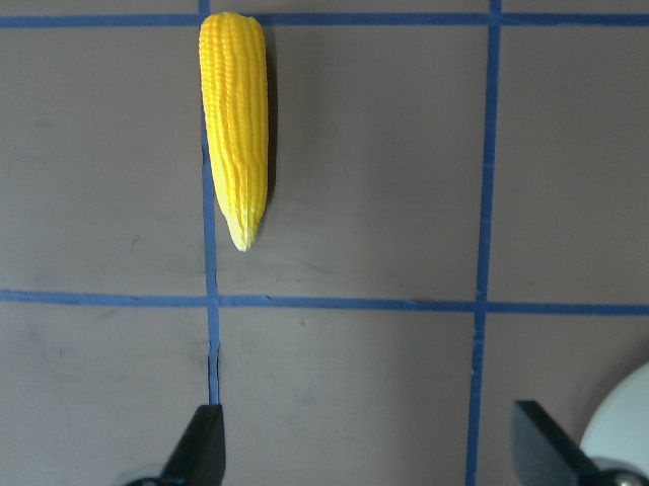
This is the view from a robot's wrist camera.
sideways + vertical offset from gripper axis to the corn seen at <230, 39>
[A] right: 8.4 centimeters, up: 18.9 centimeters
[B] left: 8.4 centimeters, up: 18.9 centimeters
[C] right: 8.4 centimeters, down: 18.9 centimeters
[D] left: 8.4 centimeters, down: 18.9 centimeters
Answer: B
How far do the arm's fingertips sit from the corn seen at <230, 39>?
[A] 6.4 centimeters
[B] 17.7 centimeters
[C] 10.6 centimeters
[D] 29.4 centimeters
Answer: D
